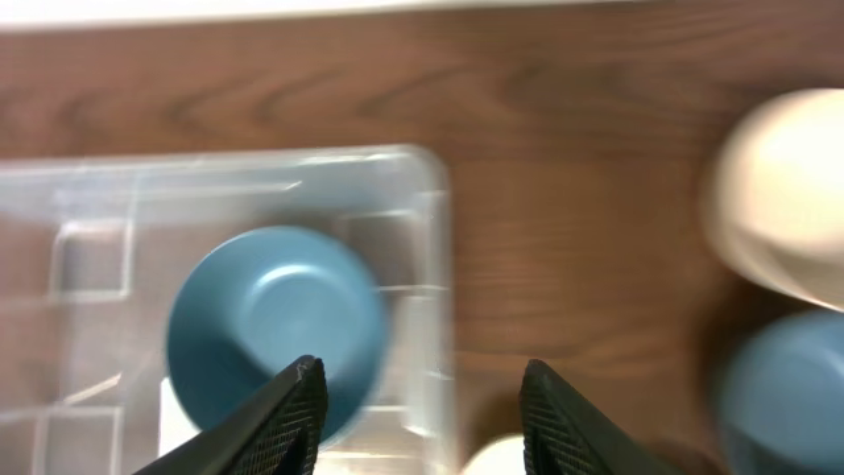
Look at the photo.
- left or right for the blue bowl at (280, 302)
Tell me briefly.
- To line up with the blue bowl at (280, 302), the gripper must shift left.
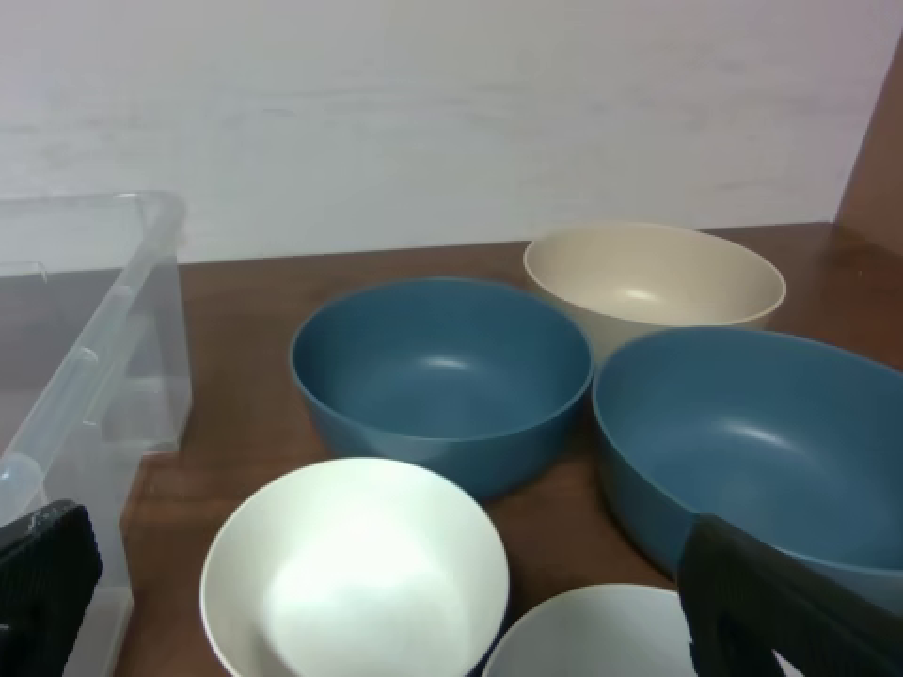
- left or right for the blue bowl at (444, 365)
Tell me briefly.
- To line up with the blue bowl at (444, 365), the gripper must shift right.
